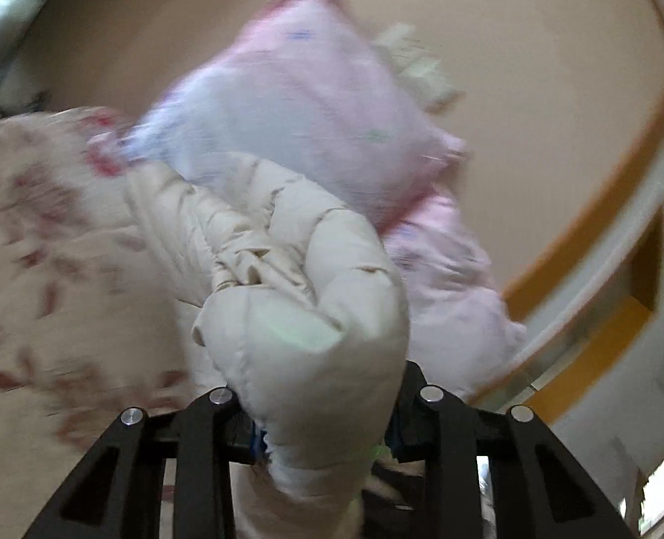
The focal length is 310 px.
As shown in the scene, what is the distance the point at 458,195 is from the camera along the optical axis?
58.5cm

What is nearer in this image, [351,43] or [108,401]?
[108,401]

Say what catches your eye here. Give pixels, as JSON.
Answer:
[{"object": "floral bedsheet", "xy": [17, 256]}, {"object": "jacket", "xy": [309, 305]}]

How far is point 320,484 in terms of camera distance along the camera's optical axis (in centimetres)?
7.8

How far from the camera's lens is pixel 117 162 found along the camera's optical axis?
12.23 inches

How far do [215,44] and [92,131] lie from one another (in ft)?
0.872

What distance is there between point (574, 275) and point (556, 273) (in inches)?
4.49

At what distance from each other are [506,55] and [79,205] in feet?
2.573

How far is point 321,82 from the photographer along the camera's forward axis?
0.374 metres

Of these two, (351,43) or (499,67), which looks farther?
(499,67)

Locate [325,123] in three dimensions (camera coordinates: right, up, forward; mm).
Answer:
(-9, 204, 390)

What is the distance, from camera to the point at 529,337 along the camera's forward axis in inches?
32.28

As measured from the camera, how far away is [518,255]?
67.7 cm

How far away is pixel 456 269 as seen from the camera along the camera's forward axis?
0.533m

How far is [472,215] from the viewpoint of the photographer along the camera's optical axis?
61.0 centimetres

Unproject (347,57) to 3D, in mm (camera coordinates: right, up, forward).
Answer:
(24, 319, 376)

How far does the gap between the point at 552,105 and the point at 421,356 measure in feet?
2.183

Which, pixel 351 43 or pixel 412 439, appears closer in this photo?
pixel 412 439
